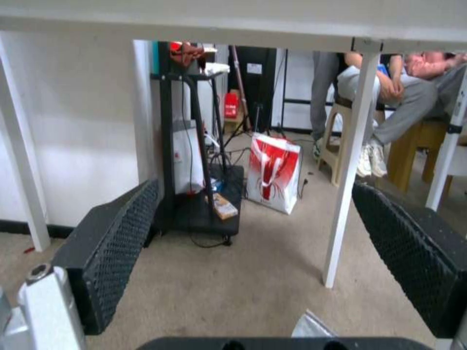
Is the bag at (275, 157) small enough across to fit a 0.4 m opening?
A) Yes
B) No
A) Yes
